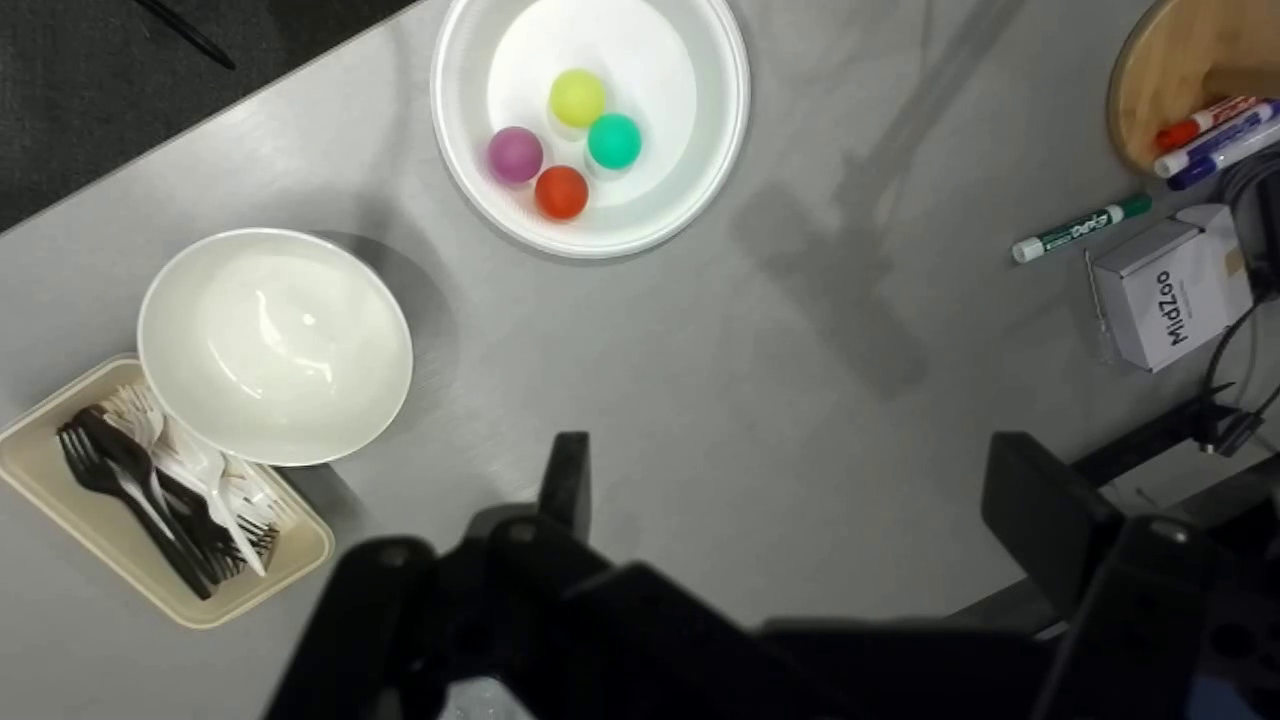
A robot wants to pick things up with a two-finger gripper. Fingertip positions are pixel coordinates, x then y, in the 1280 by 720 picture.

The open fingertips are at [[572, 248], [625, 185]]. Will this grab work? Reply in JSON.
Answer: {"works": false, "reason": "misses"}

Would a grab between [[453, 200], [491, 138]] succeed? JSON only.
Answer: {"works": false, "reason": "finger_hits_object"}

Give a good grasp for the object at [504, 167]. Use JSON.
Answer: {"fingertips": [[516, 199], [562, 141]]}

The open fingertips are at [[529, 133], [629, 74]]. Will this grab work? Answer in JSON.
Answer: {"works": false, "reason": "blocked"}

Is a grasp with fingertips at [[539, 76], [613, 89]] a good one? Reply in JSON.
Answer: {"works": true}

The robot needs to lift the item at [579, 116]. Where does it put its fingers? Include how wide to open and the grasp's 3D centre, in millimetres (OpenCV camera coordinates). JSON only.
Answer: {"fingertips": [[566, 144], [620, 93]], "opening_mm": 53, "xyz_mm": [-36, -178, 536]}

